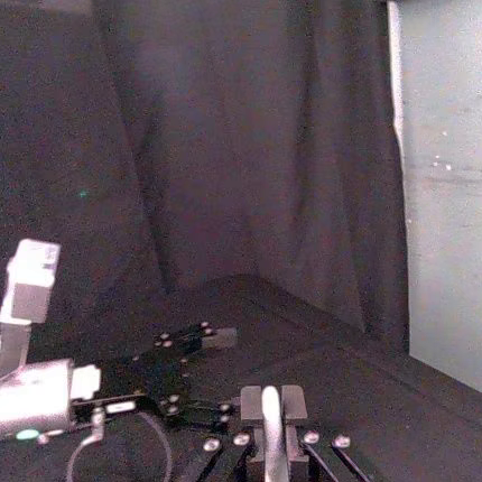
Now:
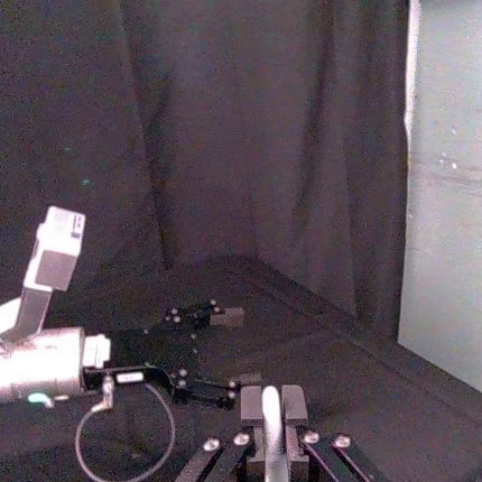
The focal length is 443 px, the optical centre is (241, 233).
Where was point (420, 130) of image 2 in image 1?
[411, 134]
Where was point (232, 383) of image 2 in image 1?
[225, 406]
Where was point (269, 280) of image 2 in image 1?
[270, 297]
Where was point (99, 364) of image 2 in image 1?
[88, 396]
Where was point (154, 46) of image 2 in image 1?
[138, 73]
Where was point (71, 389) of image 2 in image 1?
[60, 423]
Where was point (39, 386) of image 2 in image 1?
[27, 422]
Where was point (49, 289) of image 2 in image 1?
[27, 323]
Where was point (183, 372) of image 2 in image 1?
[173, 398]
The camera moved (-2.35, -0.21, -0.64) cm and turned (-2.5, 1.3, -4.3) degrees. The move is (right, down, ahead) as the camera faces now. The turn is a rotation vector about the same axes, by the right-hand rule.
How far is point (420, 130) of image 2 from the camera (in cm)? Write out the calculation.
In image 1: (411, 134)
Lens distortion: small
Corrected for the turn = (411, 134) rotated by (2.5, -1.3, 4.3) degrees = (409, 127)
Parallax in x = 409 - 420 = -11 px
Pixels from centre = 409 - 241 = 168 px
Depth = (focal length · move right - pixels from centre · move ahead) / parallax = (443 · (-2.35) - 168 · (-0.64)) / (-11) = (-1041.05 - (-107.52)) / (-11) = -933.53 / (-11) = 84.9 cm
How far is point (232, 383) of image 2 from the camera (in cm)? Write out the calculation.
In image 1: (225, 406)
Lens distortion: small
Corrected for the turn = (225, 406) rotated by (2.5, -1.3, 4.3) degrees = (203, 382)
Parallax in x = 203 - 232 = -29 px
Pixels from centre = 203 - 241 = -38 px
Depth = (focal length · move right - pixels from centre · move ahead) / parallax = (443 · (-2.35) - (-38) · (-0.64)) / (-29) = (-1041.05 - 24.32) / (-29) = -1065.37 / (-29) = 36.7 cm
